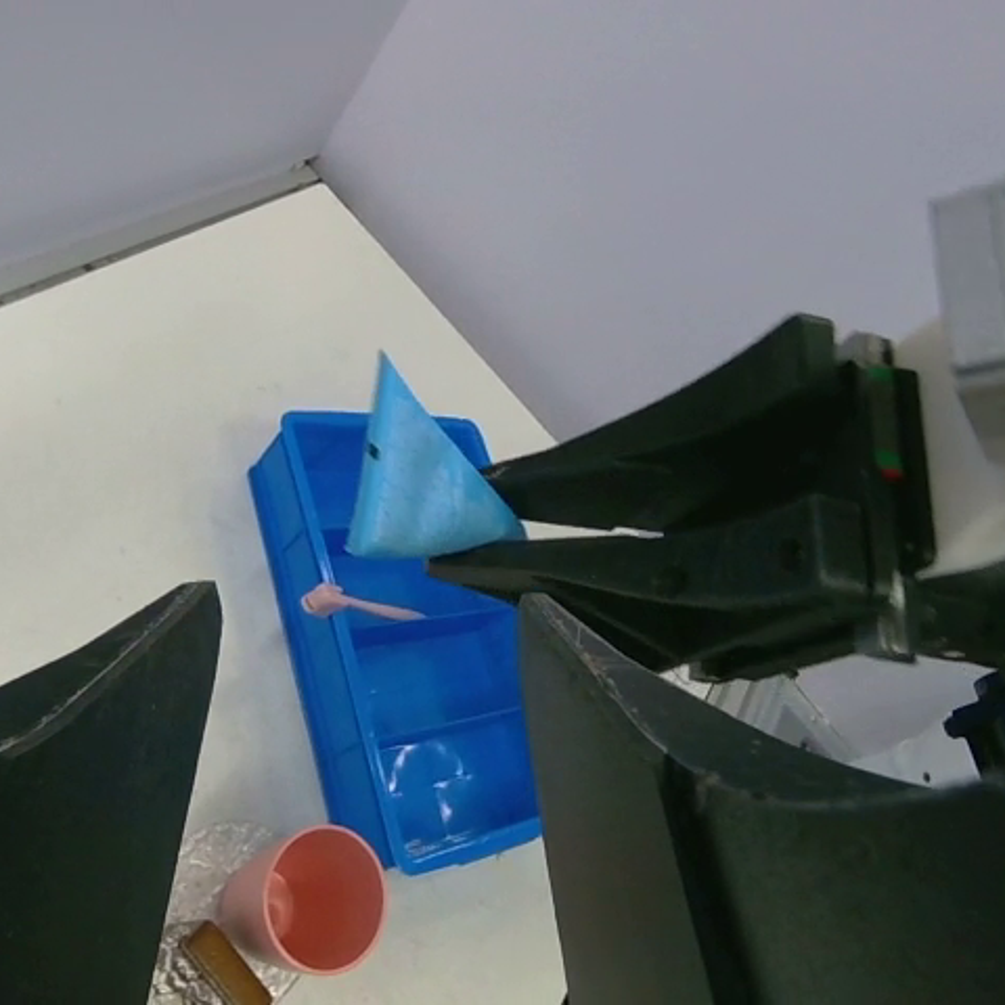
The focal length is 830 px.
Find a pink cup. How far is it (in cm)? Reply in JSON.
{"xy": [304, 905], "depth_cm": 54.5}
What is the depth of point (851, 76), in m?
0.650
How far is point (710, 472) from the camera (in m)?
0.228
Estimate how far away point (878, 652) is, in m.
0.177
